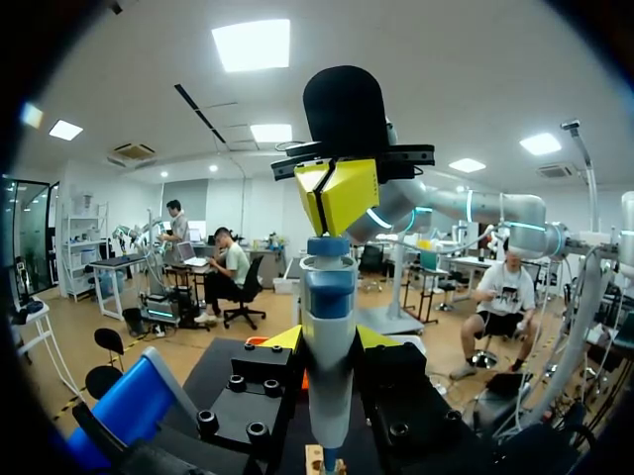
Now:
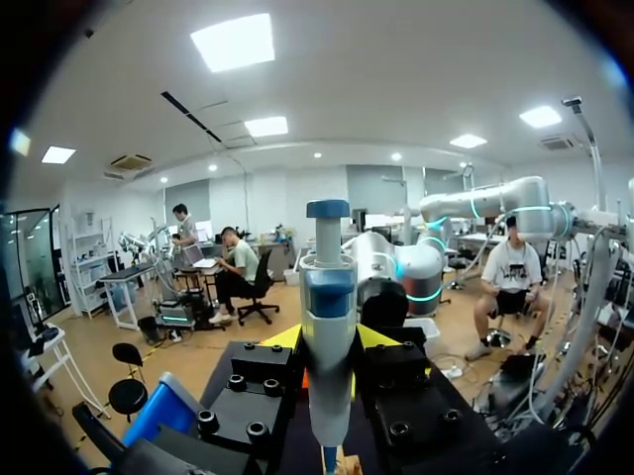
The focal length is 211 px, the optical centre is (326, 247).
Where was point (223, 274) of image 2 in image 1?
[213, 275]
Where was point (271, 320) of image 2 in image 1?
[257, 325]
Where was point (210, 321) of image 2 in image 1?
[195, 320]
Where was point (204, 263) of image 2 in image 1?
[195, 261]
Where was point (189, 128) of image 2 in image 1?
[196, 124]
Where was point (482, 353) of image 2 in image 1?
[468, 373]
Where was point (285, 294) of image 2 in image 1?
[273, 301]
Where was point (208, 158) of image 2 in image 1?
[210, 158]
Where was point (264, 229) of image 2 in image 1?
[257, 235]
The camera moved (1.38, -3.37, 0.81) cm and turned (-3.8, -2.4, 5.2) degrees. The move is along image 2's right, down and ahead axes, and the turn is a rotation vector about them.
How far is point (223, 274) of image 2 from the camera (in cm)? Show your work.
Same point in image 1: (213, 275)
Lens distortion: too large to triangulate
Estimated depth ≈ 229.3 cm
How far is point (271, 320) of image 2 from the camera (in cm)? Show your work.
Same point in image 1: (257, 325)
Lens distortion: too large to triangulate
Estimated depth ≈ 243.2 cm
